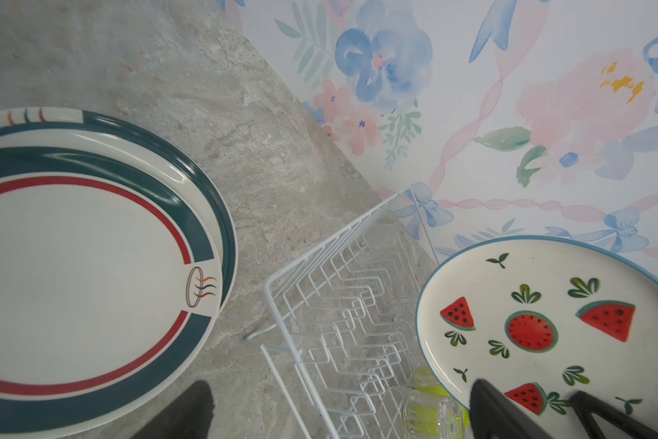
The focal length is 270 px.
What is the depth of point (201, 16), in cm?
35.9
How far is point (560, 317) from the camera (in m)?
0.236
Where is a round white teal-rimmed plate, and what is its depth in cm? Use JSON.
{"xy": [103, 237], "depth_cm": 20.6}
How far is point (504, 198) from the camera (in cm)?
56.8
